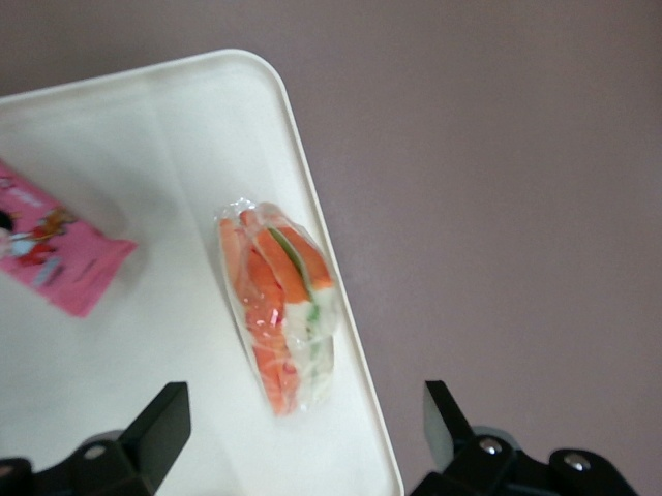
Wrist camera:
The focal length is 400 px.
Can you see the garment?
no
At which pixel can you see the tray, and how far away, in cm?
<155, 135>, 26.8 cm
